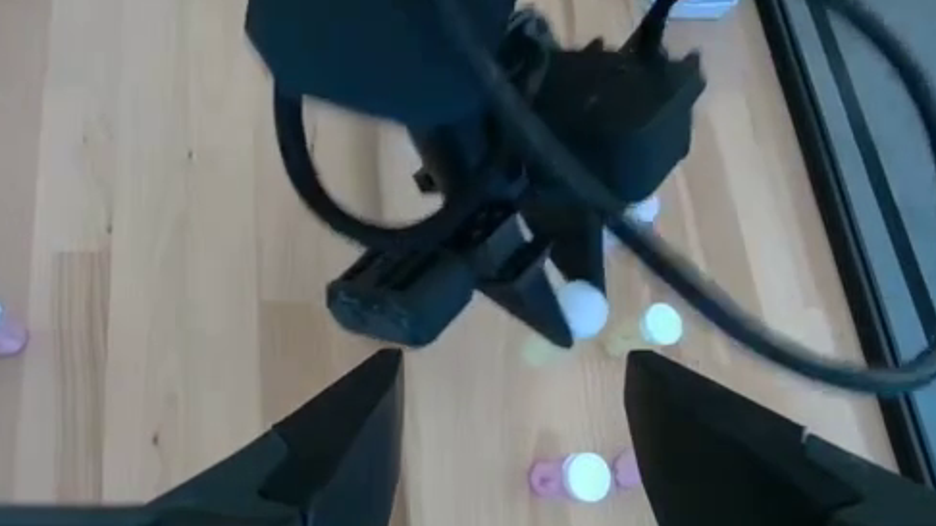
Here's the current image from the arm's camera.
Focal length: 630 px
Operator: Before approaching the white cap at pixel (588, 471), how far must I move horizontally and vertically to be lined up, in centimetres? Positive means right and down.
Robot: (+6.5, +17.1)
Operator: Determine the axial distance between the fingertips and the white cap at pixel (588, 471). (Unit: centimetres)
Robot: 19.2
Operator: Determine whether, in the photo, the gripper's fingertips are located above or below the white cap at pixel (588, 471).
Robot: above
